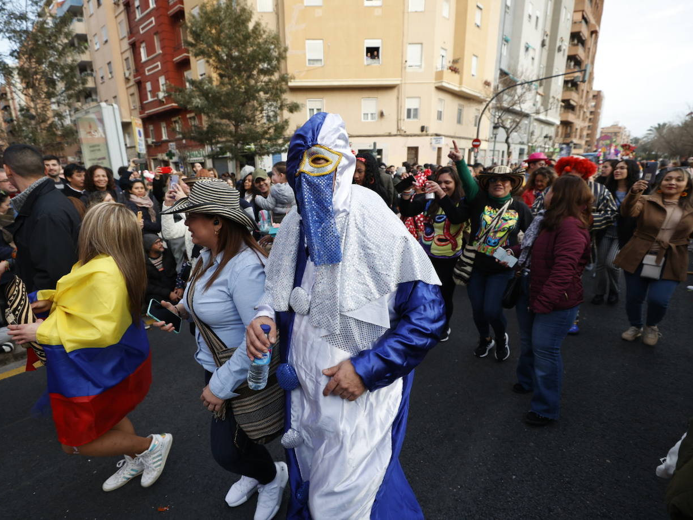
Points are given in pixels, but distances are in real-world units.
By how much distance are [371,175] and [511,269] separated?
167 cm

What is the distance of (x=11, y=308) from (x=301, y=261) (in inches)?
72.8

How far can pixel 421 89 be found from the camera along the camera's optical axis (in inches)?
941

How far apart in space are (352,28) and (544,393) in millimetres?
24539

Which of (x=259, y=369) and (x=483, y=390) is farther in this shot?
(x=483, y=390)

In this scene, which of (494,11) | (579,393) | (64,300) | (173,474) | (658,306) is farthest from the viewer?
(494,11)

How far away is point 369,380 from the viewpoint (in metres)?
1.29

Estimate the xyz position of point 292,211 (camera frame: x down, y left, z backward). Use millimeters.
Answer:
(-214, 240, -1637)

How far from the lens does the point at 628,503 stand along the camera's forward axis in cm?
225

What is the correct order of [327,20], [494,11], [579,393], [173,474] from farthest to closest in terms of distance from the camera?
[494,11]
[327,20]
[579,393]
[173,474]

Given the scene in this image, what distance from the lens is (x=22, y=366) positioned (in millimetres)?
3927

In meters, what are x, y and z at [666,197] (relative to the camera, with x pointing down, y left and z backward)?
(-0.64, -3.28, -3.98)

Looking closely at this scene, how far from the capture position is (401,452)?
272 cm

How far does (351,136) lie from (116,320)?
929 inches

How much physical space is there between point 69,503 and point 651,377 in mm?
4745

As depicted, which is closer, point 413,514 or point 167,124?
point 413,514

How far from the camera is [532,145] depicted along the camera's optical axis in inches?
1477

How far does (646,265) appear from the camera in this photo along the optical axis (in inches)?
158

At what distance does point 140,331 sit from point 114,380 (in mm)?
309

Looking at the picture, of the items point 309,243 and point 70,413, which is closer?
point 309,243

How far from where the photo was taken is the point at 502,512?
86.6 inches

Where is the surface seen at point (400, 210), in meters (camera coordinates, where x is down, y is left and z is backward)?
(-0.57, -0.62, -4.36)

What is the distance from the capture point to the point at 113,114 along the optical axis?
9.30m
